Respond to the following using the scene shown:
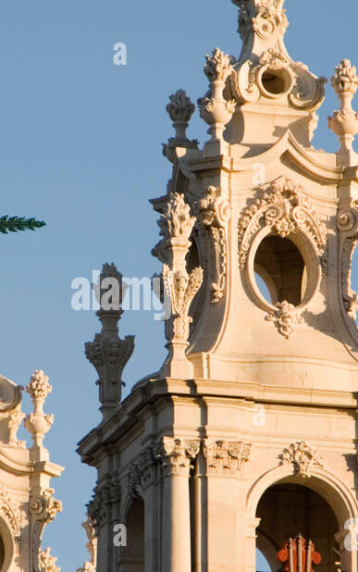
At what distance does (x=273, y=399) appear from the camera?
63.7 meters

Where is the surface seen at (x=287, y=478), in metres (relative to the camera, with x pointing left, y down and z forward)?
(-2.10, 3.73, 63.34)

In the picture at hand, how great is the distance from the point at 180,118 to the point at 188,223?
372 centimetres

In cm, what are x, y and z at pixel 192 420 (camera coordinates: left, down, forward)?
(-27, 260, 6289)

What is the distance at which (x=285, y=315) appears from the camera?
214 feet

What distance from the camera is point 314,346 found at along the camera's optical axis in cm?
6530

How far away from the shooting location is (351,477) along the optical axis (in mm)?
63955

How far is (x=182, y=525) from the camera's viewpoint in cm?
6220

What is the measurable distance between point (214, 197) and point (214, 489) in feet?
21.3

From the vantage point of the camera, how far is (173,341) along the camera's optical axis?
6381 centimetres

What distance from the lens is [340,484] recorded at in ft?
209

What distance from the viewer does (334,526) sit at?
65496 millimetres

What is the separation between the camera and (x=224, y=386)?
6313 centimetres

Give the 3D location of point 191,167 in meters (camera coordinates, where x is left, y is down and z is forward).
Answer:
(-0.26, -2.42, 66.44)

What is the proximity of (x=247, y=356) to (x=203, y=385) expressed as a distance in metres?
1.96

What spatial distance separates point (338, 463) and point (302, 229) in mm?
5152

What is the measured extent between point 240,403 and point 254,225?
4.40m

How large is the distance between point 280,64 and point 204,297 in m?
5.66
